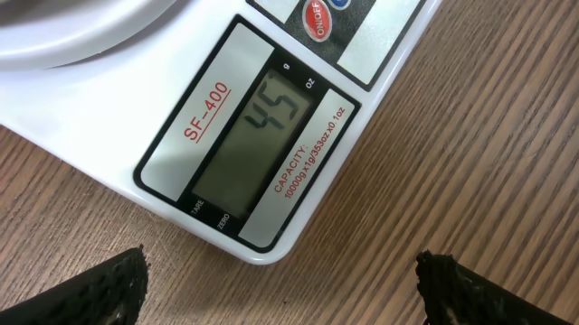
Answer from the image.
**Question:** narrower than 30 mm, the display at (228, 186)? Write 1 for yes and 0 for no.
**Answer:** 1

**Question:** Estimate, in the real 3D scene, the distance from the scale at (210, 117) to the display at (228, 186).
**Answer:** about 25 mm

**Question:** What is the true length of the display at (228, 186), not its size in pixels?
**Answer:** about 51 mm

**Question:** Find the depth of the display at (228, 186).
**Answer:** about 105 mm

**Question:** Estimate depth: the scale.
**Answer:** about 101 mm

